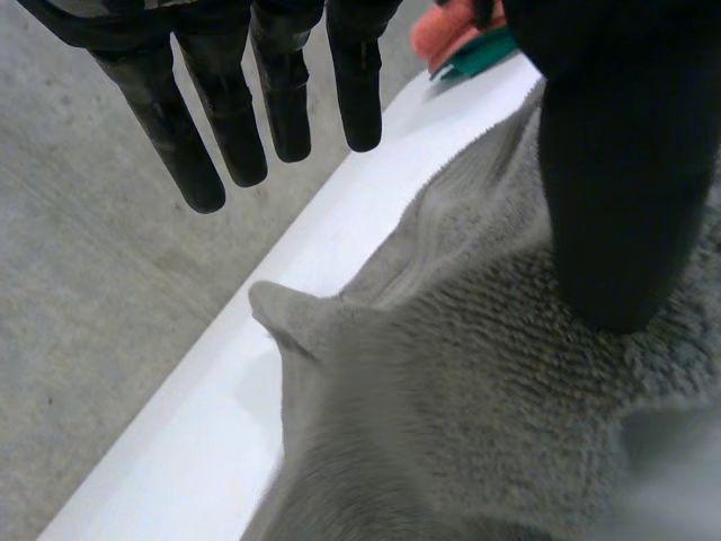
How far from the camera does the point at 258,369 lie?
0.405 m

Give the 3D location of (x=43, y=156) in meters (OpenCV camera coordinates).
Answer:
(-0.424, -0.158, 0.584)

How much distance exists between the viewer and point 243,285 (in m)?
0.707

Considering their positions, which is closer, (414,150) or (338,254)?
(338,254)

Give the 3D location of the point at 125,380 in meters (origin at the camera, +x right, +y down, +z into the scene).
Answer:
(-0.332, 0.150, 0.619)

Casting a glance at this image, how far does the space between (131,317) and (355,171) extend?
0.394 meters

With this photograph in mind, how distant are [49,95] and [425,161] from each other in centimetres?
51.8

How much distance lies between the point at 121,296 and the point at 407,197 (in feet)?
1.451

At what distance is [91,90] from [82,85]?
1.2 centimetres

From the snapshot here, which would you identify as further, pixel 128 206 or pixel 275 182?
pixel 275 182

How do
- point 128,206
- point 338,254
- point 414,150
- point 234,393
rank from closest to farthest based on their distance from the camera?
point 234,393 < point 338,254 < point 414,150 < point 128,206

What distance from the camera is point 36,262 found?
57.1 cm

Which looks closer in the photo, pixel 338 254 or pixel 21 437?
pixel 338 254

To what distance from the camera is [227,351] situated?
0.512 m

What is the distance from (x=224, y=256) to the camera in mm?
708

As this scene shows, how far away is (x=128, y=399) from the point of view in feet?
2.031

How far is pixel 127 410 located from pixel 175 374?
0.082m

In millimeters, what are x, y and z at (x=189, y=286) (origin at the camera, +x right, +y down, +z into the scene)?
(-263, 19, 676)

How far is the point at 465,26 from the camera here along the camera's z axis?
0.533 meters

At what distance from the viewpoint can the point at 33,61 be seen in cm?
58.5

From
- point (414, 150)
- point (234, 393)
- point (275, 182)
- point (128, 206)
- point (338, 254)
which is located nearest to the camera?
point (234, 393)

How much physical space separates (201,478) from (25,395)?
1.241 ft

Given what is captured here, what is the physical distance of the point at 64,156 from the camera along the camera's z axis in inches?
23.49
